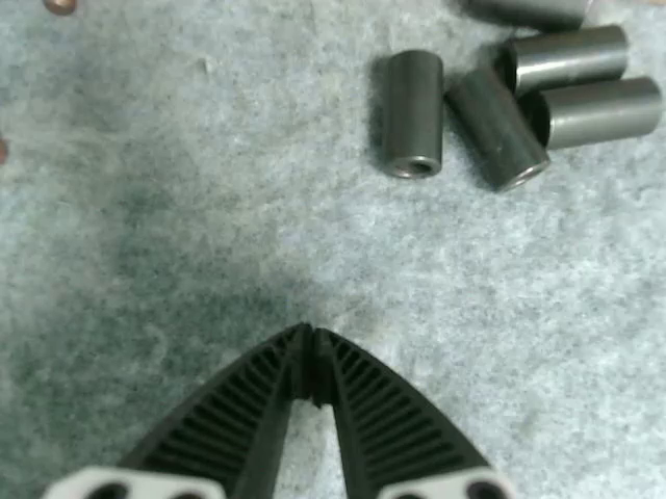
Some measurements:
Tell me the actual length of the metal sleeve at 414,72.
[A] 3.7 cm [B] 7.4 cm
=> [A]
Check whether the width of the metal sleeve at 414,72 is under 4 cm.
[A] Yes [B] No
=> [A]
